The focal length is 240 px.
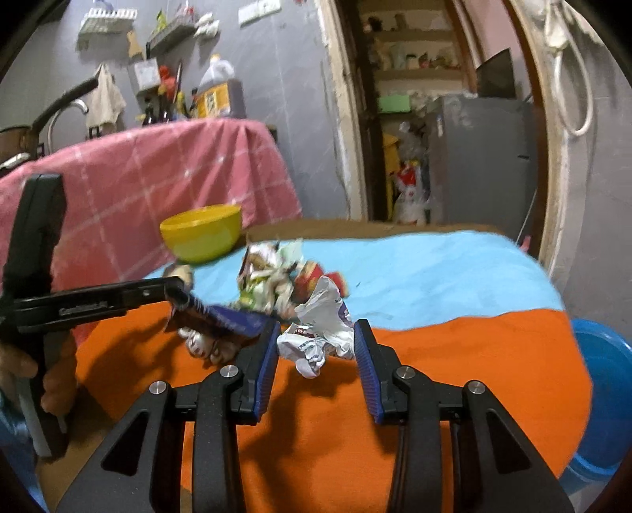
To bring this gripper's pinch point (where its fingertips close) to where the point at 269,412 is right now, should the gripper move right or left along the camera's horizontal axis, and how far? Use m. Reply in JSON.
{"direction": "left", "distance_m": 0.025}

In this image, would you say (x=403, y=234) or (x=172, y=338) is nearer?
(x=172, y=338)

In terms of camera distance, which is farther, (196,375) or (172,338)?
(172,338)

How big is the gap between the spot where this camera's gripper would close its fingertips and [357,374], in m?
0.038

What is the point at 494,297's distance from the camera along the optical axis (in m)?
0.143

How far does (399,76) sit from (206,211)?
1.881 m

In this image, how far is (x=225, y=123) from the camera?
477 millimetres

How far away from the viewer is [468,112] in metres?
0.715

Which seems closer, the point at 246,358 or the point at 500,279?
the point at 246,358

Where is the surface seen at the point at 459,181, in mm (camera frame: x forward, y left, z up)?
(881, -637, 357)

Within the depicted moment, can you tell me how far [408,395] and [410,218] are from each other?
162.5 cm

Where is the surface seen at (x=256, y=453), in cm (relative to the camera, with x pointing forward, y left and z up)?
(9.0, 2.8, -9.4)

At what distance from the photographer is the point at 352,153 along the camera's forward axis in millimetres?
674

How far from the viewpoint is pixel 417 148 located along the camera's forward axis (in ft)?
4.554

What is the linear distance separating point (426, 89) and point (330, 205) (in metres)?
1.557

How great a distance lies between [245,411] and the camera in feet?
0.201

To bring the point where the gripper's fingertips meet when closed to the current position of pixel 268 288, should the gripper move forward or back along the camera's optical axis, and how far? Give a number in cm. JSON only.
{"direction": "forward", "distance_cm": 6.1}

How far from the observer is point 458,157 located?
2.723ft

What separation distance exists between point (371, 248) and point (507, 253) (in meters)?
0.155

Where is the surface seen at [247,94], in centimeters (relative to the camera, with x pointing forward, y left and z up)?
(66.5, 22.7, 58.3)

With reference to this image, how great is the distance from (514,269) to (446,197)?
0.971 meters

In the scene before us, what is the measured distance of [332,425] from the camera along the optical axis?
0.335ft

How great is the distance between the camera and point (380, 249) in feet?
0.890

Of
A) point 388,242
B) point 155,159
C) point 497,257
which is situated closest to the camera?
point 497,257

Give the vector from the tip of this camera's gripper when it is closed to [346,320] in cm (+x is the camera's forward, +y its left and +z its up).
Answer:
(-1.3, -1.5, 0.9)

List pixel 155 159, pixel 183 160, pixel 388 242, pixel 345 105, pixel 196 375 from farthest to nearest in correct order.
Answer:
1. pixel 345 105
2. pixel 183 160
3. pixel 155 159
4. pixel 388 242
5. pixel 196 375

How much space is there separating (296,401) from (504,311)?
147mm
